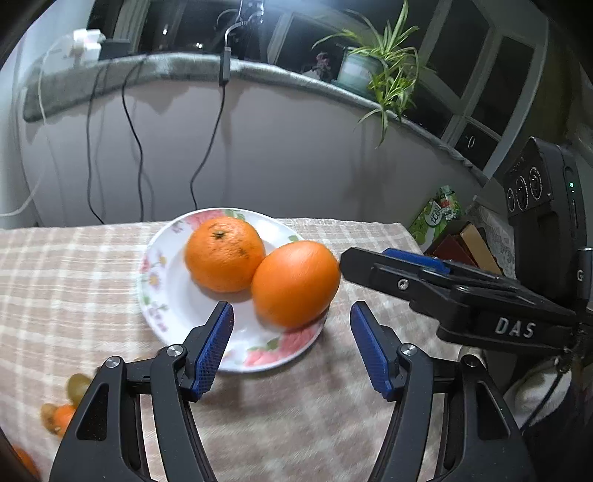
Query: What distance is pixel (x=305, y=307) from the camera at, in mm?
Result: 165
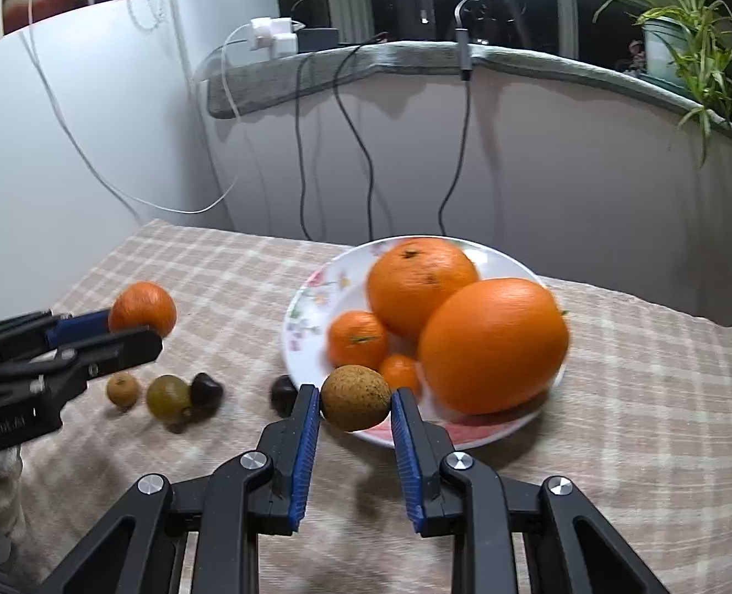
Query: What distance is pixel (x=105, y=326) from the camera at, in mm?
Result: 146
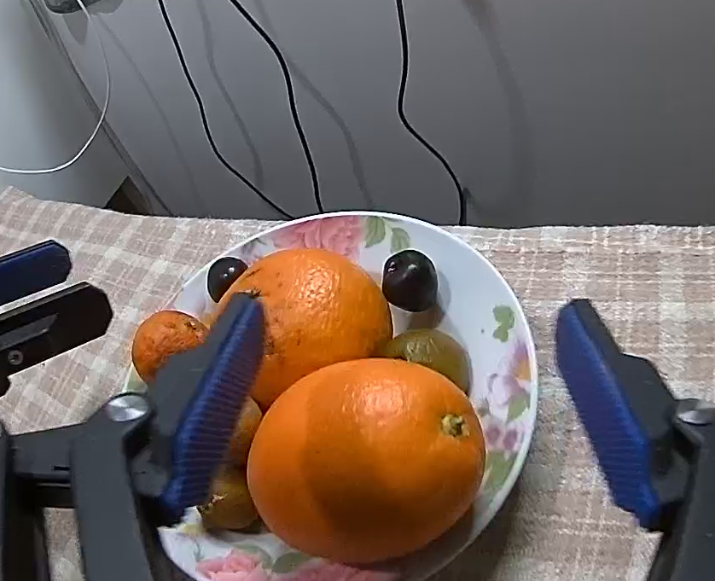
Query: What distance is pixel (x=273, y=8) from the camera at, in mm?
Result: 384
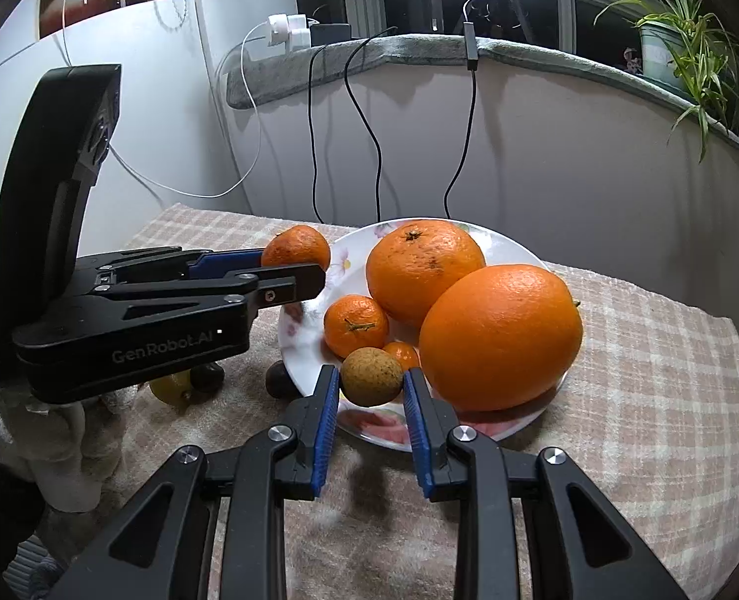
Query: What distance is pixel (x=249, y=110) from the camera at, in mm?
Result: 432
